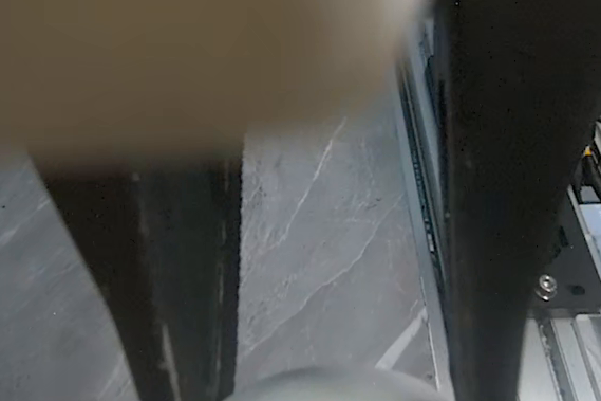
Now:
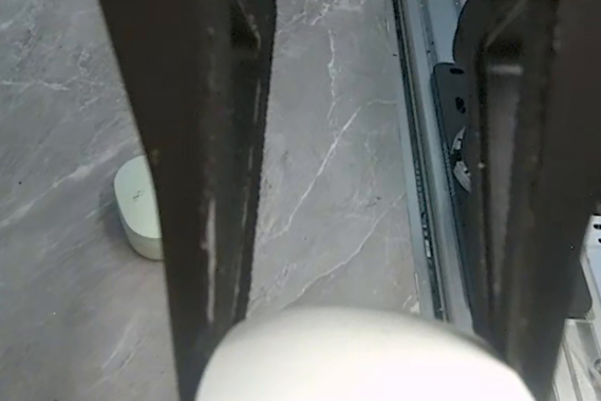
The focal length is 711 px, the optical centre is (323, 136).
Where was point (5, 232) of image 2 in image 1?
out of view
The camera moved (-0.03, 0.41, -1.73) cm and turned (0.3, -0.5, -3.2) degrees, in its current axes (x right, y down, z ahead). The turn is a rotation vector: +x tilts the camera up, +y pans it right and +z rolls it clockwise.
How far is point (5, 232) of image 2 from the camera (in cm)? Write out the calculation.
In image 1: out of view, so can't triangulate
Depth by eye: about 40.3 cm
